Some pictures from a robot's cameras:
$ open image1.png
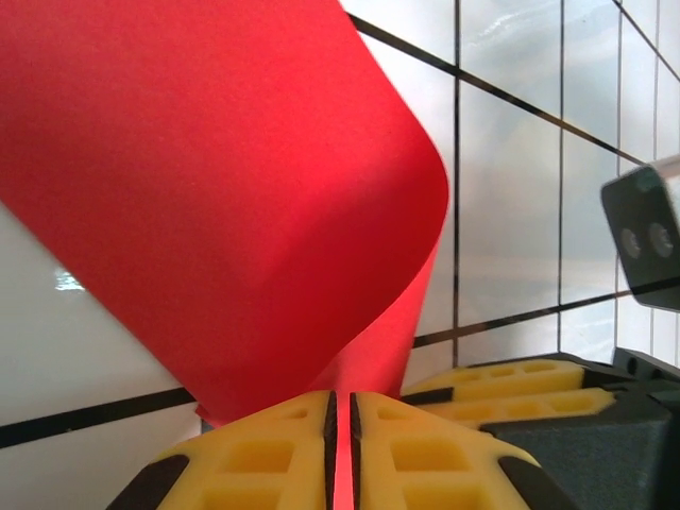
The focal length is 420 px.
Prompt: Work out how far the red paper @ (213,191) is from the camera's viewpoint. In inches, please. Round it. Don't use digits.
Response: Four inches.

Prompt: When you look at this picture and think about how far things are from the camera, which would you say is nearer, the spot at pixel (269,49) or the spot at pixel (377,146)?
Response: The spot at pixel (269,49).

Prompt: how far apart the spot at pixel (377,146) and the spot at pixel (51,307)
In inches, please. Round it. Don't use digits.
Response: Four inches.

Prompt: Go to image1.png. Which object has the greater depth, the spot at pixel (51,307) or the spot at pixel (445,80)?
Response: The spot at pixel (445,80).

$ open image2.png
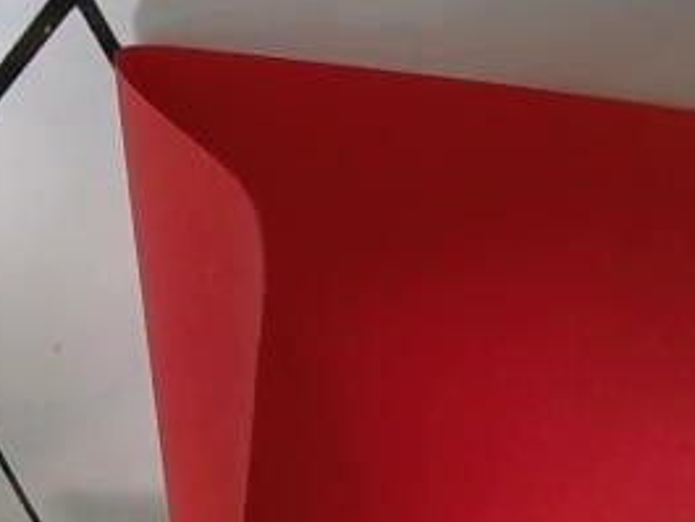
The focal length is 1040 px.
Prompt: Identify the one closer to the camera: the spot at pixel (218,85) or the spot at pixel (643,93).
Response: The spot at pixel (643,93).

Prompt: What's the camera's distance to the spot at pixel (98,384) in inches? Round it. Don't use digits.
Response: Seven inches.

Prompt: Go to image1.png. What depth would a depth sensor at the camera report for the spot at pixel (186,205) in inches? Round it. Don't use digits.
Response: Four inches.

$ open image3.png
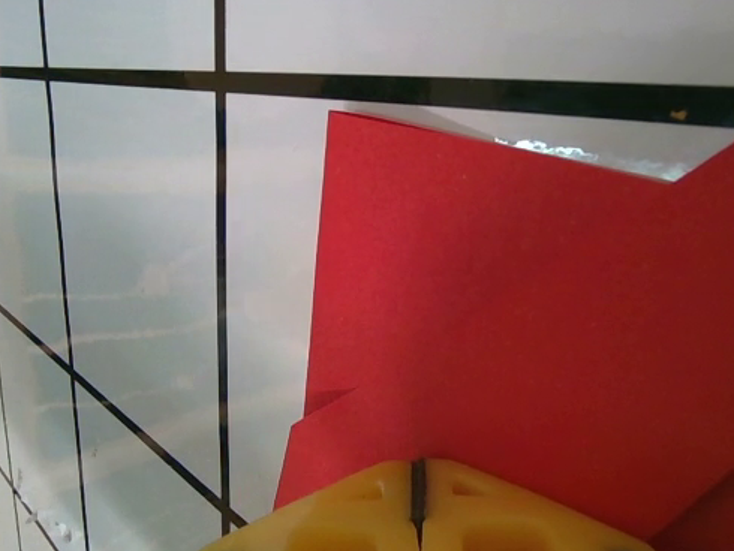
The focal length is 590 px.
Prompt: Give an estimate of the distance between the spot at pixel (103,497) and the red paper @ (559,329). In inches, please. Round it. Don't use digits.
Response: Eight inches.

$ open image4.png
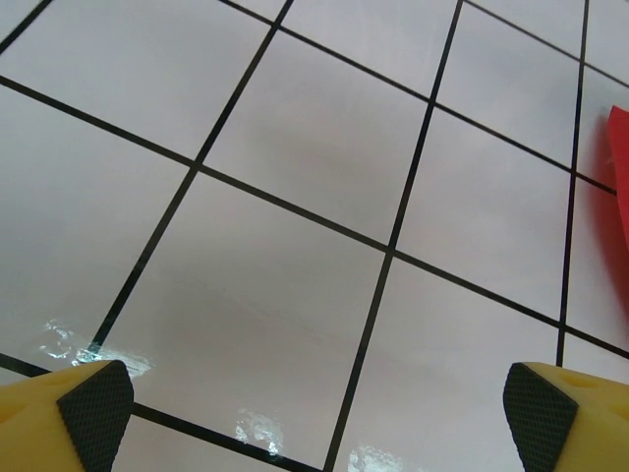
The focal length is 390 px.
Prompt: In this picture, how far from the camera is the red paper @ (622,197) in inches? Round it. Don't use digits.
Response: Nine inches.

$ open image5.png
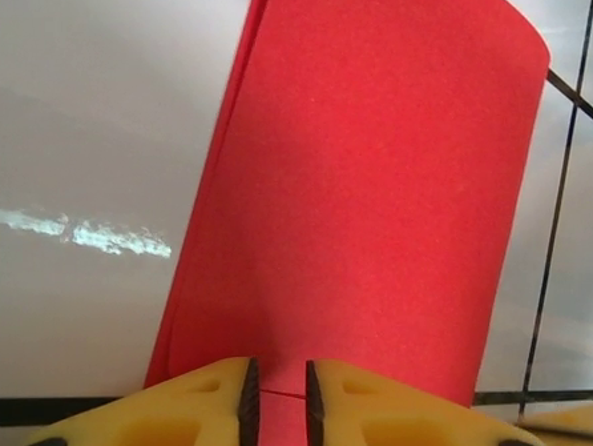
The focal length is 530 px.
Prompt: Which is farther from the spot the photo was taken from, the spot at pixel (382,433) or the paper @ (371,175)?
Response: The paper @ (371,175).

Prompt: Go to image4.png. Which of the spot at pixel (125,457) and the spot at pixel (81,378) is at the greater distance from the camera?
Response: The spot at pixel (125,457).

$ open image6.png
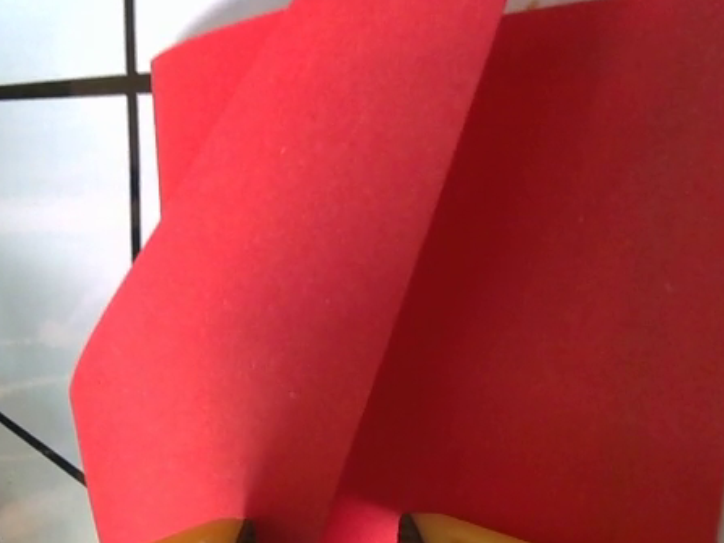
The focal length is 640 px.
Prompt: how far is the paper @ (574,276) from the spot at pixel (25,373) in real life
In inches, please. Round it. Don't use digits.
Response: Six inches.

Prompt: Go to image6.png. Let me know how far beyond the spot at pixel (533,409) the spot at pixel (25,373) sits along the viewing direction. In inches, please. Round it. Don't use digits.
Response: Four inches.

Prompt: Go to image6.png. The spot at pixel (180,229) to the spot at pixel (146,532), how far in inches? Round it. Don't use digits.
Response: Two inches.

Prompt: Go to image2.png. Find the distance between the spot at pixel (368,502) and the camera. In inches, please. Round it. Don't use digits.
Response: Five inches.

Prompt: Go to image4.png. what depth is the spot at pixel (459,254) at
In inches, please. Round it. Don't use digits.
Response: Eight inches.

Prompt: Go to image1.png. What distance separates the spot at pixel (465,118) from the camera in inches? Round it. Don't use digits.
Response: Six inches.

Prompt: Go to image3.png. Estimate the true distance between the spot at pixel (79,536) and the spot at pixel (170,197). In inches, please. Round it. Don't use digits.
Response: Seven inches.

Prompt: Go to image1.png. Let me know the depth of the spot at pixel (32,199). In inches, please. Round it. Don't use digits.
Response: Three inches.

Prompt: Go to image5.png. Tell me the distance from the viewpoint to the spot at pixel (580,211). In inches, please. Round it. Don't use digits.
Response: Seven inches.

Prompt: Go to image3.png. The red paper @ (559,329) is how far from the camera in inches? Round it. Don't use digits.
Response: Three inches.

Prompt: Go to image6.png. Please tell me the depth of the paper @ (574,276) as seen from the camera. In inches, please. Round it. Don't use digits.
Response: Three inches.

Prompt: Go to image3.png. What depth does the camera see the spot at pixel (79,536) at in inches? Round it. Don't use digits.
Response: Nine inches.

